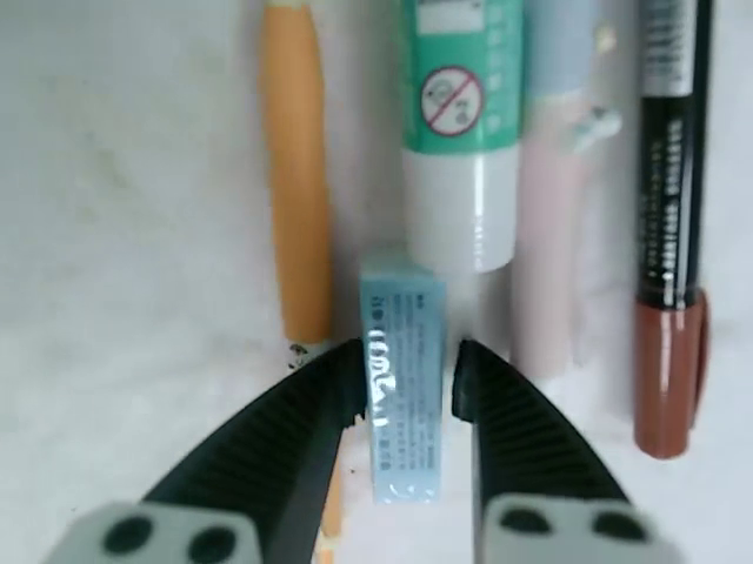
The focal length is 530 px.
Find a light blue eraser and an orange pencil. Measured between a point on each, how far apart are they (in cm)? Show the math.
Light blue eraser: at (402, 451), depth ≈ 15.0 cm
Orange pencil: at (295, 176), depth ≈ 12.5 cm
Gap across the image ≈ 7.7 cm
Depth gap = 15.0 - 12.5 = 2.5 cm
Total distance = sqrt(gap across the image^2 + depth gap^2) = sqrt(7.7^2 + 2.5^2) = 8.1 cm
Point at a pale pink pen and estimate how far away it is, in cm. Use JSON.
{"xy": [547, 260], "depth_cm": 13.3}
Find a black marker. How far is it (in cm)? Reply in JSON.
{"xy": [670, 212], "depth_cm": 12.7}
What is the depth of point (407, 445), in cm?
14.9
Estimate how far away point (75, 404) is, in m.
0.161
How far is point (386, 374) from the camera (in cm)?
13.9
